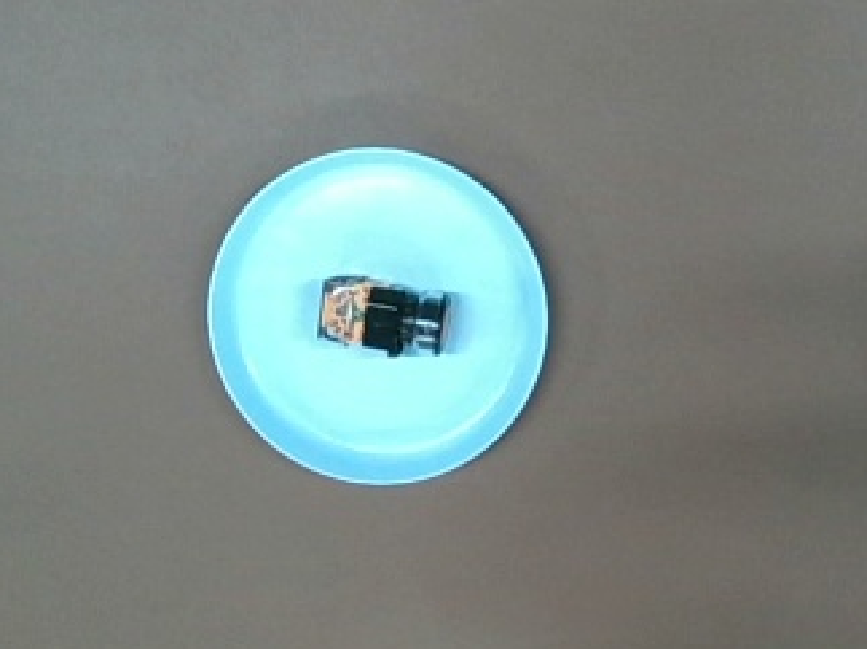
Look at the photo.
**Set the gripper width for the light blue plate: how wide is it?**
Around 18.6 centimetres, I'd say.

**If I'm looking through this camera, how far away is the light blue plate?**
Maybe 59.3 centimetres.

